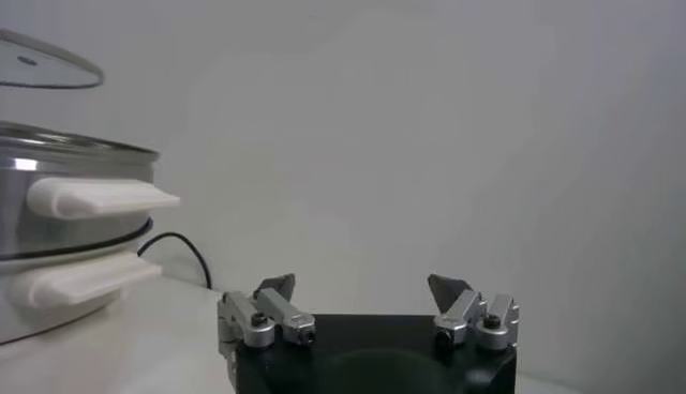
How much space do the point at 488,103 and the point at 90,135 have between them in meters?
0.68

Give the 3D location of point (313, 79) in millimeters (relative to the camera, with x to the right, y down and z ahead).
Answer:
(-52, -184, 544)

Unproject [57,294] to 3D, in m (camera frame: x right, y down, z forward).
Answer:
(-0.175, 0.058, 0.210)

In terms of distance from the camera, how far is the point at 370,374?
12.2cm

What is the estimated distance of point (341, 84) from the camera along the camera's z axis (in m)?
0.54

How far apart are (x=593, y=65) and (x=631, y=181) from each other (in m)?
0.16

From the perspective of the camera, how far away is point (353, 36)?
0.53m

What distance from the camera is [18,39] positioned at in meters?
0.65

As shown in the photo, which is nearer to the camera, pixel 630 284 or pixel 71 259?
pixel 71 259

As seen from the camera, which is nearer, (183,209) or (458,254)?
(458,254)

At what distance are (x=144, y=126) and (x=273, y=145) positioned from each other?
246mm

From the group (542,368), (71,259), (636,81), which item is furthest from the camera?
(542,368)

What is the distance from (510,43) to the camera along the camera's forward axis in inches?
18.85

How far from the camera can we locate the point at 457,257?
20.10 inches

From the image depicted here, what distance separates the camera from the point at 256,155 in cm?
57.0

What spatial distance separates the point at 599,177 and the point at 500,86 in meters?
0.18

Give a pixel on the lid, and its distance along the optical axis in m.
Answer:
(47, 63), 0.642 m

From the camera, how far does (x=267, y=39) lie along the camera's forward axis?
0.56 m
